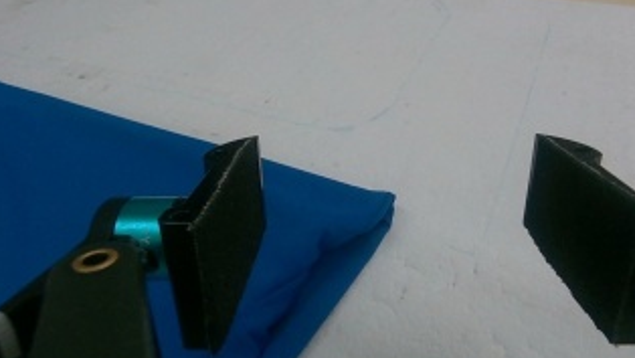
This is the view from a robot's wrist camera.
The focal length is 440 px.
[request] distance from the surface at 611,340 to the surface at 209,13?
(a) 34.8 inches (b) 15.0 inches (c) 9.9 inches (d) 22.9 inches
[reply] b
[request] distance from the surface at 255,23 to the surface at 265,39?
[reply] 1.3 inches
[request] distance from the surface at 126,168 to the surface at 506,77?
(a) 20.2 inches (b) 13.4 inches (c) 5.9 inches (d) 8.9 inches
[reply] d
[request] the depth at the surface at 265,39?
(a) 5.4 inches (b) 8.4 inches (c) 13.2 inches (d) 20.6 inches
[reply] c
[request] What's the depth to the surface at 593,338?
(a) 12.0 inches (b) 5.8 inches (c) 8.3 inches (d) 4.0 inches
[reply] b
[request] Which is farther out, the surface at 209,13 or the surface at 506,77?
(a) the surface at 506,77 (b) the surface at 209,13
[reply] b
[request] Work out how far the surface at 126,168 is from the camera's viewpoint.
(a) 9.6 inches (b) 5.0 inches (c) 18.4 inches
[reply] a
